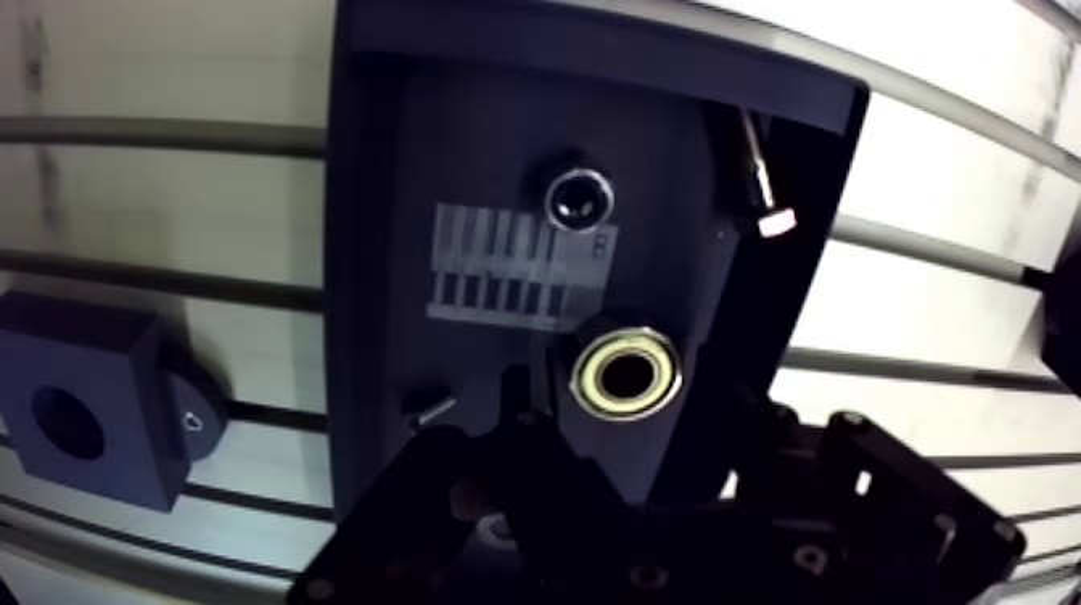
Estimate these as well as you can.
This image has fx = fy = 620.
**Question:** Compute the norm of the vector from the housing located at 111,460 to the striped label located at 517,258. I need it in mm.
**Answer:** approx 165 mm

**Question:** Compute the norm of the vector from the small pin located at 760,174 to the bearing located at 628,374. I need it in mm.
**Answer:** approx 70 mm

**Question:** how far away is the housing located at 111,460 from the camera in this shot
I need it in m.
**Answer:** Around 0.186 m.

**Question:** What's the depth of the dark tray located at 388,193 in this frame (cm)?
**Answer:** It's roughly 16.1 cm from the lens.

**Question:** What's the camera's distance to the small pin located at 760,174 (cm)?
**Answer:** It's 15.0 cm away.

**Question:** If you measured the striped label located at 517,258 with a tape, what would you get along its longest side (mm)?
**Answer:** It measures roughly 51 mm.

